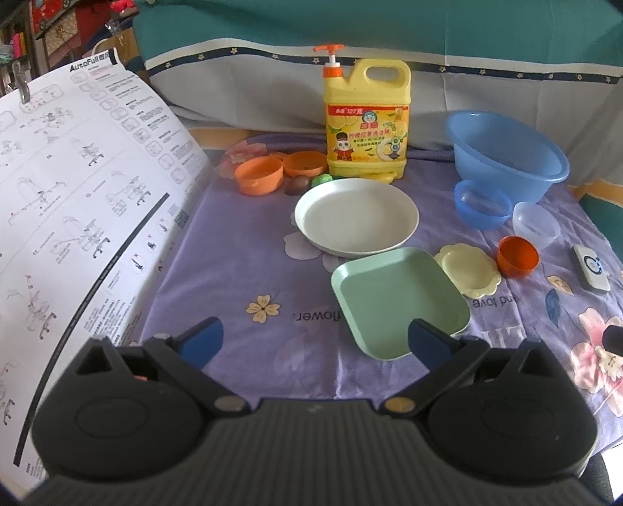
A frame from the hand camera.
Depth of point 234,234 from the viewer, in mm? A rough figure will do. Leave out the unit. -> 447
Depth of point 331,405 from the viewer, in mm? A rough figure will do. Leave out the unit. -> 60
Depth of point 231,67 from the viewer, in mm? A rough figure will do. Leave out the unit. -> 527
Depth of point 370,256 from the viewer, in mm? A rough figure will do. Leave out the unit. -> 367
